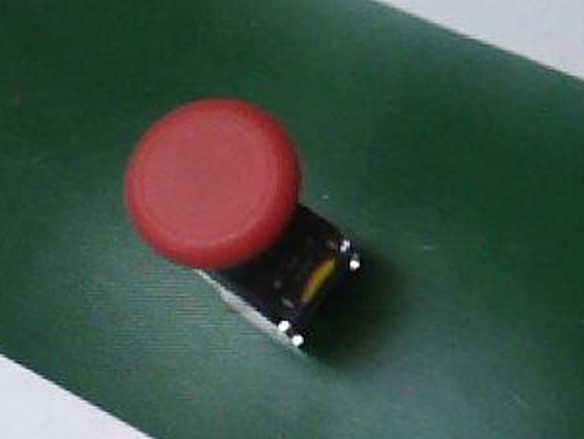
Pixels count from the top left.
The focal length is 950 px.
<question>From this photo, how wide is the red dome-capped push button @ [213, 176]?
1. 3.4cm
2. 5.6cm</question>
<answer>1. 3.4cm</answer>
